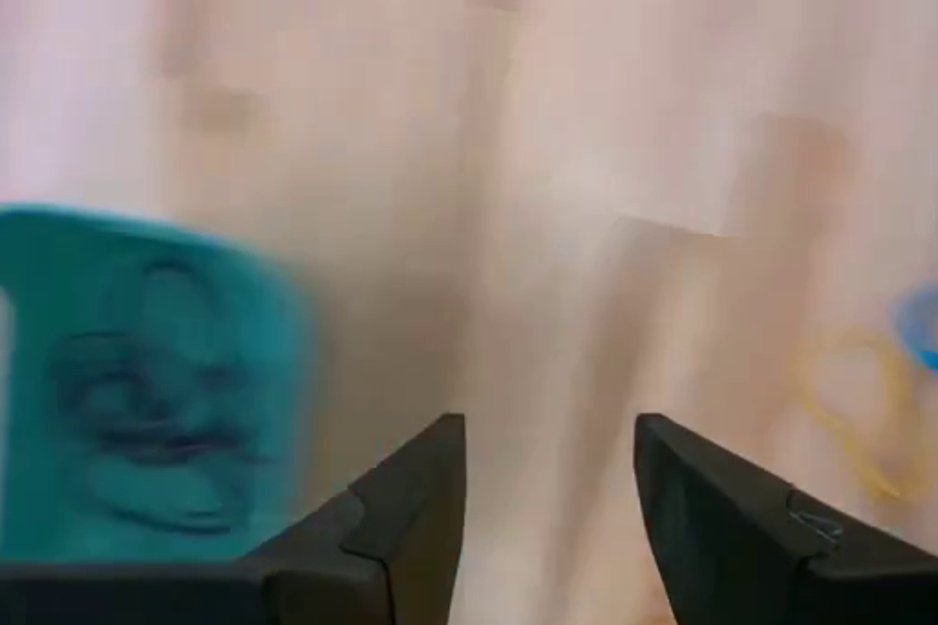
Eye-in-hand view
forward distance from the jaw tips along the approach axis to the teal basket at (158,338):
11.4cm.
gripper lateral delta to the teal basket:
Left by 14.1cm.
